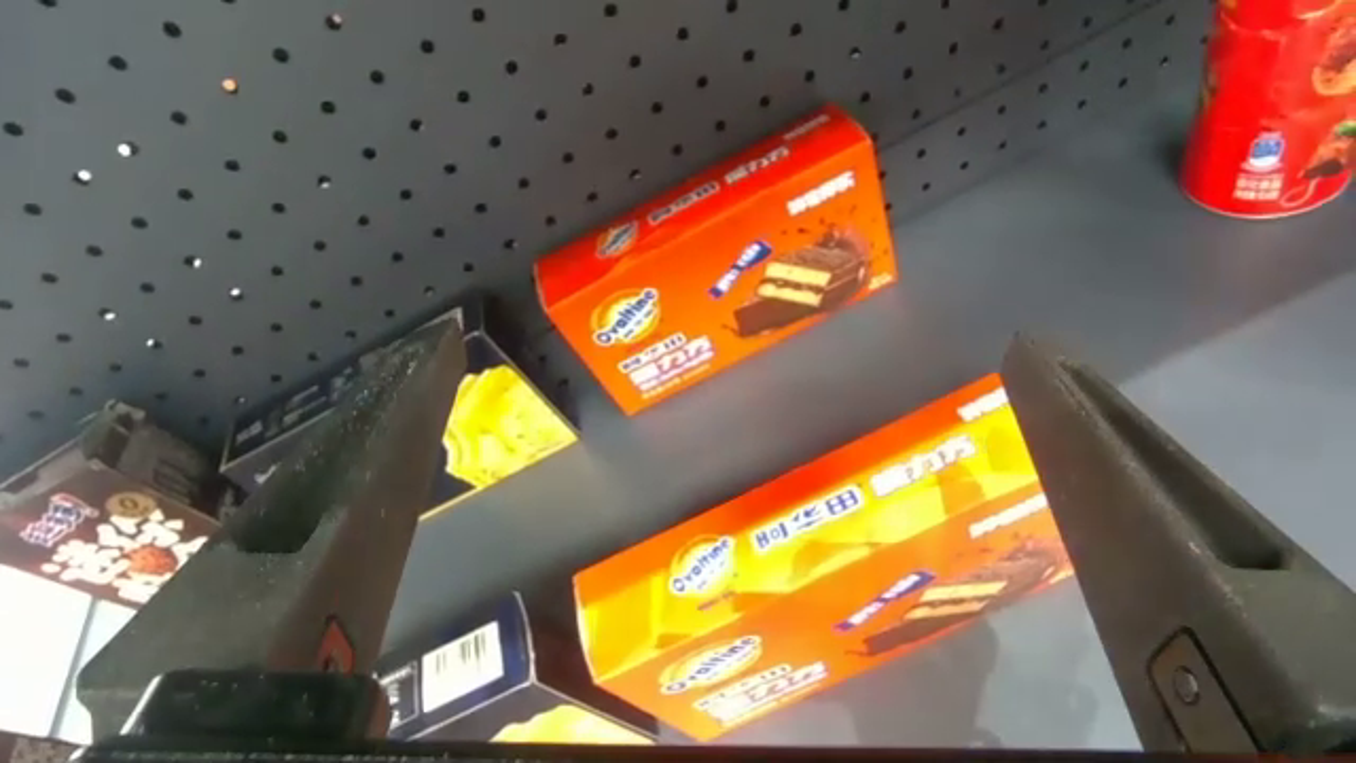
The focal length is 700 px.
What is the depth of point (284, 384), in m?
0.380
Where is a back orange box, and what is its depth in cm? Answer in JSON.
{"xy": [721, 265], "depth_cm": 35.2}
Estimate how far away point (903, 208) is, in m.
0.413
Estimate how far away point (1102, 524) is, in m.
0.094
